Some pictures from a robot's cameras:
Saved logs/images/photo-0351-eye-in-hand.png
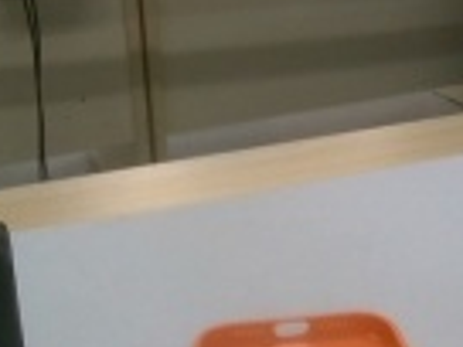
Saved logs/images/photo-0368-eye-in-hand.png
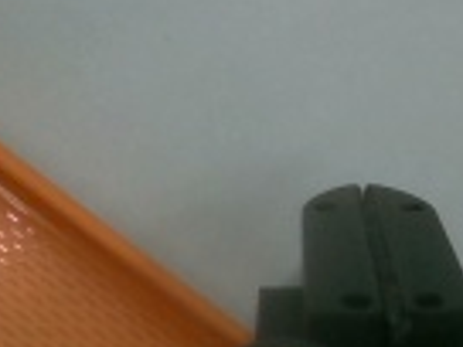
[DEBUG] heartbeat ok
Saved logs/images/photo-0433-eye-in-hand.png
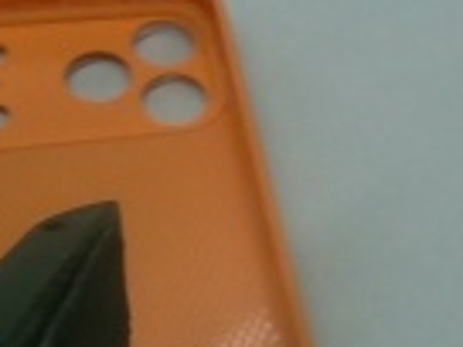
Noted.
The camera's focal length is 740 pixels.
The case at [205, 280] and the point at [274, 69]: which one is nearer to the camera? The case at [205, 280]
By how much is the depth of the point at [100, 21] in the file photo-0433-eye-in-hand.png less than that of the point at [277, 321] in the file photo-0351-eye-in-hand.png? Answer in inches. 2.6 inches
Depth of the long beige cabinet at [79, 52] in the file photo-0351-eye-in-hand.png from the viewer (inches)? Around 57.2 inches
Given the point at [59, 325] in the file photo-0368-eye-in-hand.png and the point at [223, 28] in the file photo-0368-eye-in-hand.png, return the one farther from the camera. The point at [223, 28] in the file photo-0368-eye-in-hand.png
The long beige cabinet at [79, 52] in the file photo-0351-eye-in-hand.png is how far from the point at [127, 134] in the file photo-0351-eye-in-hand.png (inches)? Around 7.8 inches
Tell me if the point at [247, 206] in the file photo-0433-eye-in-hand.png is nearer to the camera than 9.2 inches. Yes
